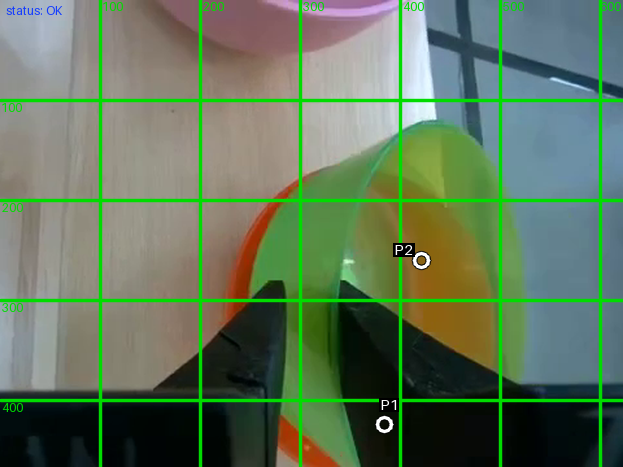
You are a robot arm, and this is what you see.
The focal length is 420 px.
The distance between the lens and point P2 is 17 cm.
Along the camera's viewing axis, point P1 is 7 cm out.
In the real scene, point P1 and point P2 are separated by 10 cm, point to point.
